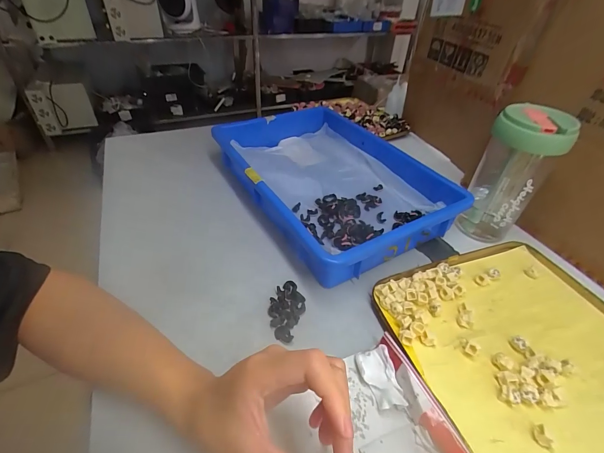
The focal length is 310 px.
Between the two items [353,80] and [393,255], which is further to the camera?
[353,80]

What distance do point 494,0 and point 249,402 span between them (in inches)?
23.06

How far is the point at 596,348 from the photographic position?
314 millimetres

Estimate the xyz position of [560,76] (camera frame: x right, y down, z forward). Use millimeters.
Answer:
(344, -199, 413)

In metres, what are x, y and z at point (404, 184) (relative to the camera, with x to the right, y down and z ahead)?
(0.166, -0.068, 0.503)

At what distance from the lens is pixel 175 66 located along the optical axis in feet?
6.764

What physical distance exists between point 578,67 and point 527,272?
27.3 centimetres

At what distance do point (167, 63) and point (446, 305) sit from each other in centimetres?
227.2

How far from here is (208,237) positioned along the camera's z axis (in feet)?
1.400

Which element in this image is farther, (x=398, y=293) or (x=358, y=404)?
(x=398, y=293)

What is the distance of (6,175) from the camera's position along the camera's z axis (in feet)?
5.573

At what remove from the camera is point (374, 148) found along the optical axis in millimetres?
536

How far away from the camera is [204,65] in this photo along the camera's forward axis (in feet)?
6.814

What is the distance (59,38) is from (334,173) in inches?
68.62

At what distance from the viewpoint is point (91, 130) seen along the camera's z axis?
1.927 metres

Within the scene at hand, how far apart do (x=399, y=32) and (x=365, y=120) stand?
2136 millimetres

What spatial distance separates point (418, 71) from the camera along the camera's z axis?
621 mm

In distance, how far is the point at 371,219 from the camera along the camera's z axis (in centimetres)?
46.1

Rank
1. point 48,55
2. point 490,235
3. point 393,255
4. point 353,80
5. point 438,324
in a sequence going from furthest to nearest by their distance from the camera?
1. point 353,80
2. point 48,55
3. point 490,235
4. point 393,255
5. point 438,324

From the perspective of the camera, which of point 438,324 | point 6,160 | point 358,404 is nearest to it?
point 358,404

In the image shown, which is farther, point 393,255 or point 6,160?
point 6,160

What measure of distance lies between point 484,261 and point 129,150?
61.3cm

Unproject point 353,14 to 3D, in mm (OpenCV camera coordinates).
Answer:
(371, -1542, 2258)
